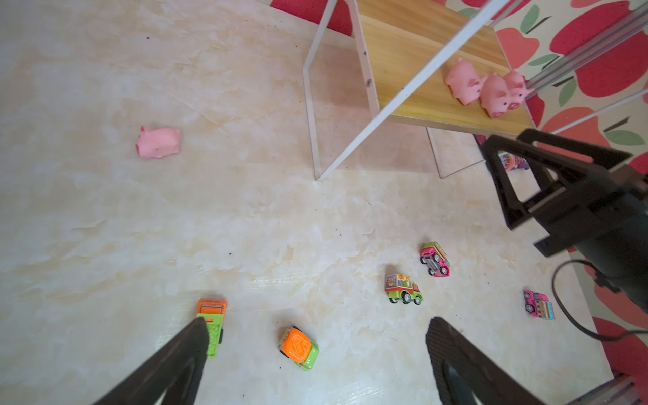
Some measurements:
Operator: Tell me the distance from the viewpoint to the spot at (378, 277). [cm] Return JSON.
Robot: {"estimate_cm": 35.1}
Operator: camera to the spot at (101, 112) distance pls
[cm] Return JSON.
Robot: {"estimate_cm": 27.3}
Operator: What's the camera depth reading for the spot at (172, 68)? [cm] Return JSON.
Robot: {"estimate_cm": 32.3}
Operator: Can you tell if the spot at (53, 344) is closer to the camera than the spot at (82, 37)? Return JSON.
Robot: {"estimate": true}
